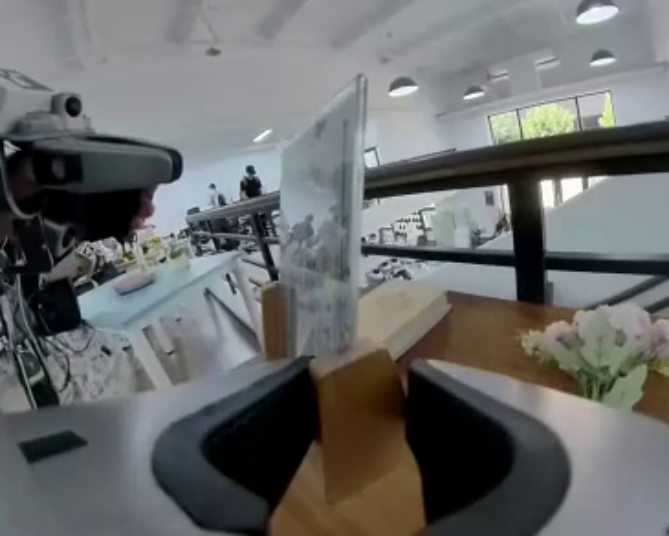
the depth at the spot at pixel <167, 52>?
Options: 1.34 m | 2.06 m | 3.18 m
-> 3.18 m
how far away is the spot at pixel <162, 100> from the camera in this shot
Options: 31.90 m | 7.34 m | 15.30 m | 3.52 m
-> 3.52 m
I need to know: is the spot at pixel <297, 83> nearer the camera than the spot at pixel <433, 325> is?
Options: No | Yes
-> No
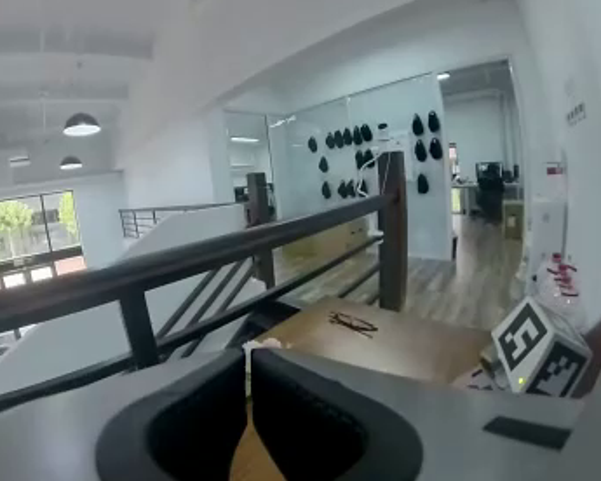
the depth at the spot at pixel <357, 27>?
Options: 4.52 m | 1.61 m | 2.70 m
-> 1.61 m
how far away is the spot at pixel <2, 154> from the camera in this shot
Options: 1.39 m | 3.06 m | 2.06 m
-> 3.06 m
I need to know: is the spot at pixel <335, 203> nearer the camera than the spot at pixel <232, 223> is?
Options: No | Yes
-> No
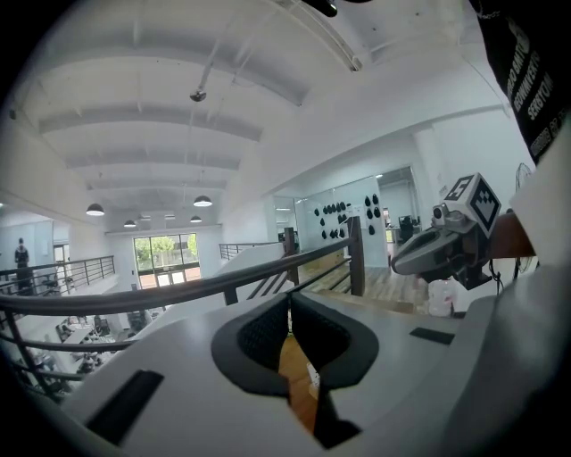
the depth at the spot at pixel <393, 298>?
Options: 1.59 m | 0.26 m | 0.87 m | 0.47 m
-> 1.59 m
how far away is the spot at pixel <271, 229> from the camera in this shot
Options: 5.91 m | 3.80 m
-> 3.80 m
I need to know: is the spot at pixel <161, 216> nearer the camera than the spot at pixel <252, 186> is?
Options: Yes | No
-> No
